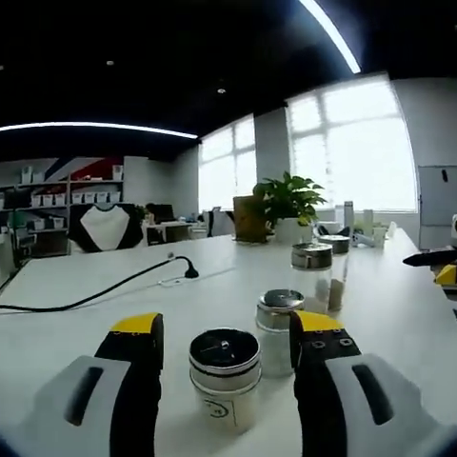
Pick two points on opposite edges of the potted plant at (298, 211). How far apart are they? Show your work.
Actual size ≈ 31.7 cm
Edge pixels: (283, 179), (310, 235)
Size in the image = √((310 - 283)² + (235 - 179)²) = 62 px
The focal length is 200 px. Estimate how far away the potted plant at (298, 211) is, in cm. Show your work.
Distance = focal length × actual size / size in the image = 200 × 31.7 / 62 = 102.3 cm
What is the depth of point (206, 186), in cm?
404.0
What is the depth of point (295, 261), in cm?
23.1
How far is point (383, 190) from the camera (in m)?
1.747
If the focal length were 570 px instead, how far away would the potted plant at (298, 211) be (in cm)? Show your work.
Distance = focal length × actual size / size in the image = 570 × 31.7 / 62 = 291.4 cm
